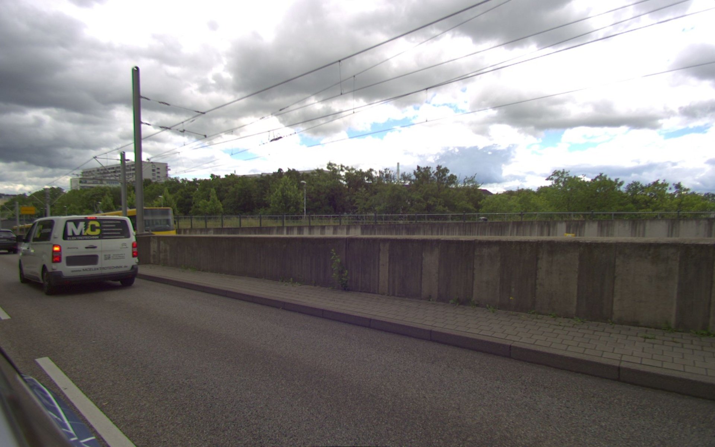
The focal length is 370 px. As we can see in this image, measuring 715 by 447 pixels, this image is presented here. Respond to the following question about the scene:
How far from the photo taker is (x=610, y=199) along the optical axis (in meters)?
32.9

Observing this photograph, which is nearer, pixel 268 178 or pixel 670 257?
pixel 670 257

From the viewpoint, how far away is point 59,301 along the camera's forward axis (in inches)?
311

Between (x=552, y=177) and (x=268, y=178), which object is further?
(x=268, y=178)

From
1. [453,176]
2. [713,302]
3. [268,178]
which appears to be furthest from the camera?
[268,178]

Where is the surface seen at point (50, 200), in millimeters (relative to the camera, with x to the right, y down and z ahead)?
(-39761, -2809, 48922)

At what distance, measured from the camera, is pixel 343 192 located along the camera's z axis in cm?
6704

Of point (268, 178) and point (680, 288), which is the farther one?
point (268, 178)

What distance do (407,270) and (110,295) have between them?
22.8 ft

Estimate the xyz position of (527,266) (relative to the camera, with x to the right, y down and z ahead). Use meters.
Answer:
(2.47, 0.61, 5.22)

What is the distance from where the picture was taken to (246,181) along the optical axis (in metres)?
76.4

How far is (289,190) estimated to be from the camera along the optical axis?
36.7 m

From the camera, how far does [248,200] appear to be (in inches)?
2961

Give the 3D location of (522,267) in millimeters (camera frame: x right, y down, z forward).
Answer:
(2408, 624, 5256)

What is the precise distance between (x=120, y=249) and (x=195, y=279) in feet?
6.55

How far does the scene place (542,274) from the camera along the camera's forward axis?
16.8ft

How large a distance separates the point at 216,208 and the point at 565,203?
39.8 metres

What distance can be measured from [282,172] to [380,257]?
72.3m

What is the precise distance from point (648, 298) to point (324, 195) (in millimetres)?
65886

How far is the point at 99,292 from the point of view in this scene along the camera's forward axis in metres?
8.89

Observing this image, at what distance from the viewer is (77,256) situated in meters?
7.76

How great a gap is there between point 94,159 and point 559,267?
104 feet

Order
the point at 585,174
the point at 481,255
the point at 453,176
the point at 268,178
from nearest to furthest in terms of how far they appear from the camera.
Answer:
1. the point at 481,255
2. the point at 585,174
3. the point at 453,176
4. the point at 268,178
